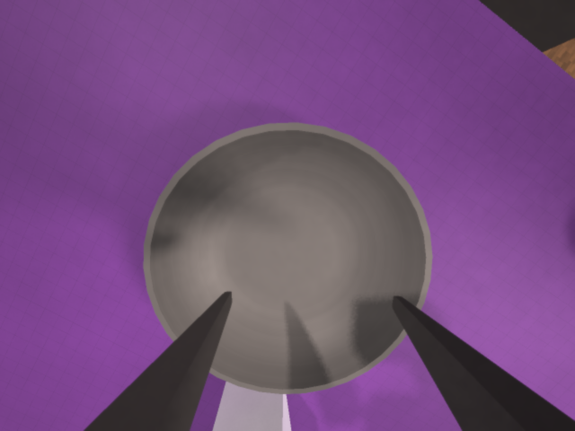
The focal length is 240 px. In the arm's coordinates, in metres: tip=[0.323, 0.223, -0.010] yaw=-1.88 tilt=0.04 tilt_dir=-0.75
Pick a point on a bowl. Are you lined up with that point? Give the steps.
Bowl: pixel (289, 255)
Going straight down, the gripper lands at: (302, 254)
Offset right in the image ≈ -0.007 m
Offset up in the image ≈ 0.000 m
Image right, in the arm's axes = (cos(yaw), sin(yaw)) = (cos(-1.88), sin(-1.88)) = (-0.304, -0.953)
Image up, in the arm's axes = (-sin(yaw), cos(yaw)) = (0.953, -0.304)
Move = offset right × image right + offset up × image up = -0.007 × (-0.304, -0.953) + 0.000 × (0.953, -0.304) = (0.002, 0.007) m
New position = tip + move = (0.323, 0.223) + (0.002, 0.007) = (0.325, 0.230) m
Distance to move = √(0.002² + 0.007²) = 0.007 m
Lined up (within 0.02 m)? 0.007 < 0.02, so yes
